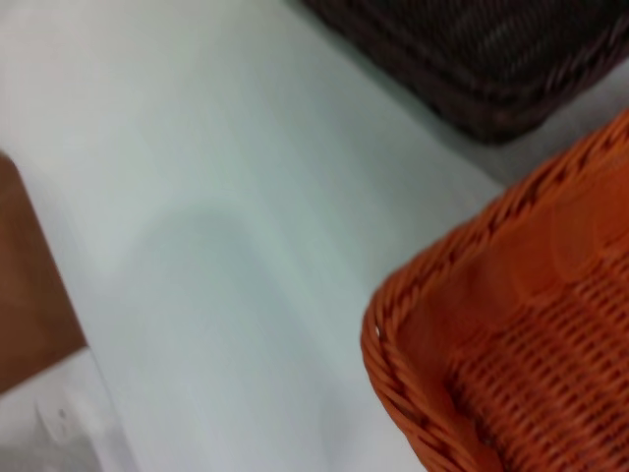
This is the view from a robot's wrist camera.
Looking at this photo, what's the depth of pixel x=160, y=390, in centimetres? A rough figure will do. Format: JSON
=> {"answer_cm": 33}
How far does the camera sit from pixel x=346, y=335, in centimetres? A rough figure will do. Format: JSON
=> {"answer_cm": 32}
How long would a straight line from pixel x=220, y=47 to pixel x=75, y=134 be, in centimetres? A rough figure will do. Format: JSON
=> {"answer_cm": 11}
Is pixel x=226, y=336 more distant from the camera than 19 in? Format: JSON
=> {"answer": false}
